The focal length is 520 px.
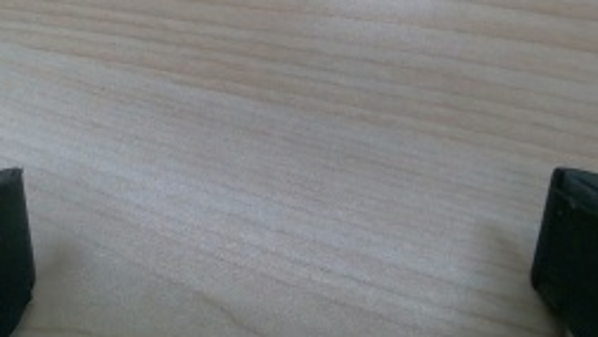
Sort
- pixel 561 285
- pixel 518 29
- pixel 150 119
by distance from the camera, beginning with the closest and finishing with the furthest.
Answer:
pixel 561 285 < pixel 150 119 < pixel 518 29

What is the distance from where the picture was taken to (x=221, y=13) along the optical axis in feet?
0.40

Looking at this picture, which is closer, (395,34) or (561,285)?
(561,285)

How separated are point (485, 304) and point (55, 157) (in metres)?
0.09

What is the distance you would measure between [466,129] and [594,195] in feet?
0.13

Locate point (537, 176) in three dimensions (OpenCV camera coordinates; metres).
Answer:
(0.049, 0.002, 0.114)

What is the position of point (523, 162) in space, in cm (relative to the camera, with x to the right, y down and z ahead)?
(4.7, -0.1, 11.5)

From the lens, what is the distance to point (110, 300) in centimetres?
9.3

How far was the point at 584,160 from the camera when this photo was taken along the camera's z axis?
0.12 m

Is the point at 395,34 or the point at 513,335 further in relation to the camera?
the point at 395,34

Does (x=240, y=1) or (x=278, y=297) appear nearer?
(x=278, y=297)

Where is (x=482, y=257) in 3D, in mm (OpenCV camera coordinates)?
(35, 17, 105)

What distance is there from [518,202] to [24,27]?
0.386 feet

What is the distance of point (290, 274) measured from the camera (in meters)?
0.10

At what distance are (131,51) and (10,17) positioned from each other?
32 millimetres

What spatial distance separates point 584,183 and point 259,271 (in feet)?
0.18

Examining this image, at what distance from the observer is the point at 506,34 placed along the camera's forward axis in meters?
0.13

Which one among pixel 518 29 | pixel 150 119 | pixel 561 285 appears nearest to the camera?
pixel 561 285

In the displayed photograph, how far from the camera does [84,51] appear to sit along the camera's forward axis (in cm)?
11.5

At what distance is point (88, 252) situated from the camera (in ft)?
0.32

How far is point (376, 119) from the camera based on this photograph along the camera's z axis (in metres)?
0.12

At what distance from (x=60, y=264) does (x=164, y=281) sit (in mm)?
21

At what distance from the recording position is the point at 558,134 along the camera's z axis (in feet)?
0.39
